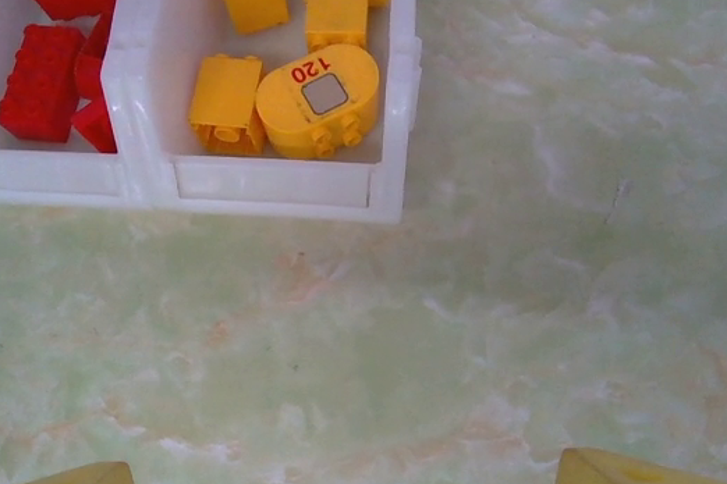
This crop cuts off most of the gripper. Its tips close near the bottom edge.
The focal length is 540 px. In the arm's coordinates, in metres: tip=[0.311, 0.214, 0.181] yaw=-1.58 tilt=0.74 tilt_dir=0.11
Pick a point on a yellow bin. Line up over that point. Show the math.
Yellow bin: at (393, 102)
Where the gripper would land: (383, 454)
Offset right in the picture ≈ 0.014 m
Offset up in the picture ≈ 0.138 m
Picture right, in the arm's axes = (cos(yaw), sin(yaw)) = (cos(-1.58), sin(-1.58)) = (-0.009, -1.000)
Picture up, in the arm's axes = (-sin(yaw), cos(yaw)) = (1.000, -0.009)
Move = offset right · picture right + offset up · picture up = 0.014 · (-0.009, -1.000) + 0.138 · (1.000, -0.009) = (0.138, -0.015) m
New position = tip + move = (0.311, 0.214) + (0.138, -0.015) = (0.449, 0.199) m
Distance to move = √(0.138² + (-0.015)²) = 0.139 m
Lined up to begin with (within 0.02 m)? 0.139 ≥ 0.02, so no
